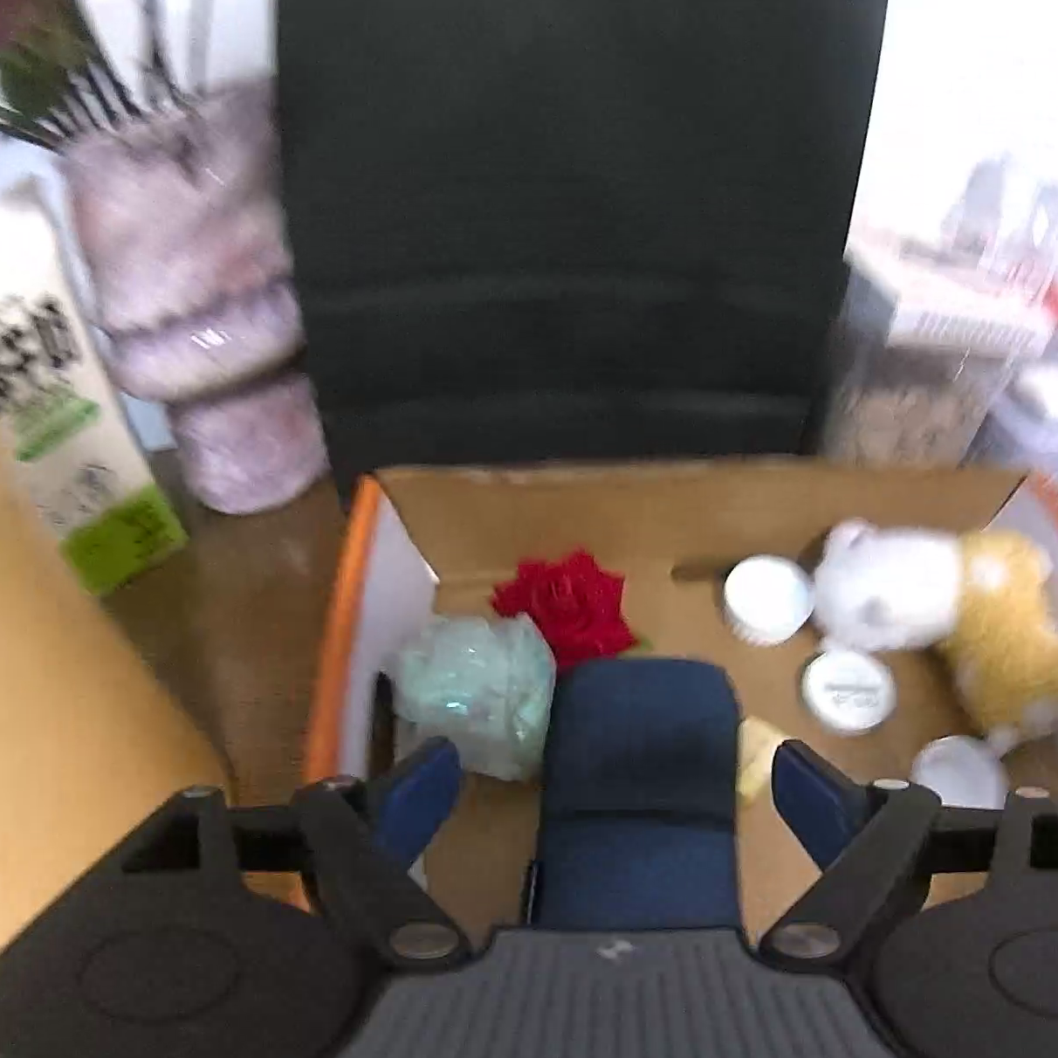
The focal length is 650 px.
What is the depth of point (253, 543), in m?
0.318
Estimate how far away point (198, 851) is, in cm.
7.6
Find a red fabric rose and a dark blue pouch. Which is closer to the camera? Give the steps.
Red fabric rose: at (569, 607), depth ≈ 25.9 cm
Dark blue pouch: at (641, 752), depth ≈ 22.1 cm
Depths: 22.1 < 25.9
Answer: dark blue pouch
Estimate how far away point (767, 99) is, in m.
0.198
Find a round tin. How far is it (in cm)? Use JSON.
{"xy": [848, 690], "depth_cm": 26.6}
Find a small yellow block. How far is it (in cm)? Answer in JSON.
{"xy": [755, 752], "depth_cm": 24.2}
